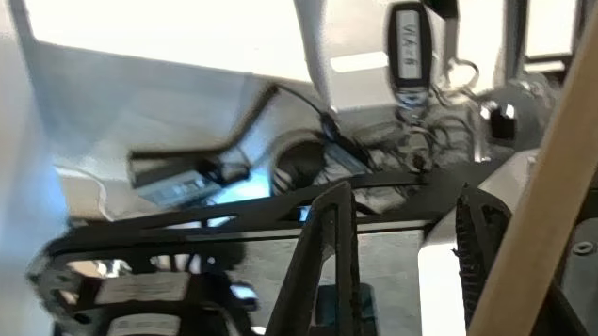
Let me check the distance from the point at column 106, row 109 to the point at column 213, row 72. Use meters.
0.275 m
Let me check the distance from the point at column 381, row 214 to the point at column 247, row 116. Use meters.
1.060 m
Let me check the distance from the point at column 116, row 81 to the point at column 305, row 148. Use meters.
0.425 m
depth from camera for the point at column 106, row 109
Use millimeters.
1352 mm
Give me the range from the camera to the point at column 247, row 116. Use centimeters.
135.8 cm
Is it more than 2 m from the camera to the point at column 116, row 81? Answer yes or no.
no
